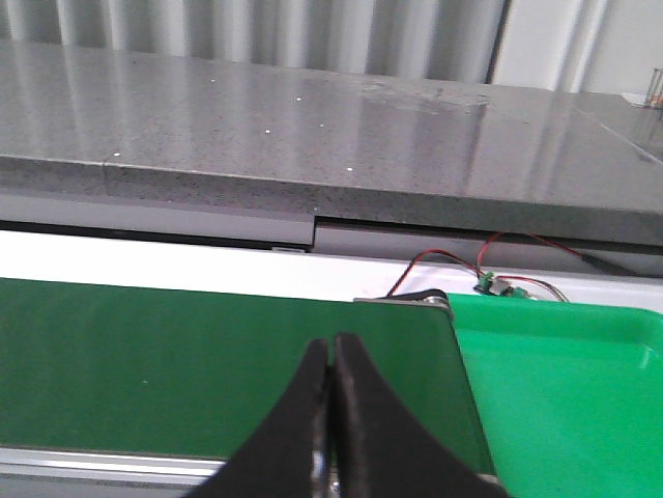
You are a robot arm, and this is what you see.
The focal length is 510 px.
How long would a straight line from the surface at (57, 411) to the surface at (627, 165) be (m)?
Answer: 0.691 m or so.
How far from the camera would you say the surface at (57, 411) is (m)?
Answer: Estimated at 0.293 m.
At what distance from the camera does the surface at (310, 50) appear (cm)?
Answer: The camera is 106.0 cm from the surface at (310, 50).
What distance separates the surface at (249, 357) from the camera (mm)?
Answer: It's 342 mm away.
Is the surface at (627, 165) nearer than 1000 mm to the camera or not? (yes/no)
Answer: yes
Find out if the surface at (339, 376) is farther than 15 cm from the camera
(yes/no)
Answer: no
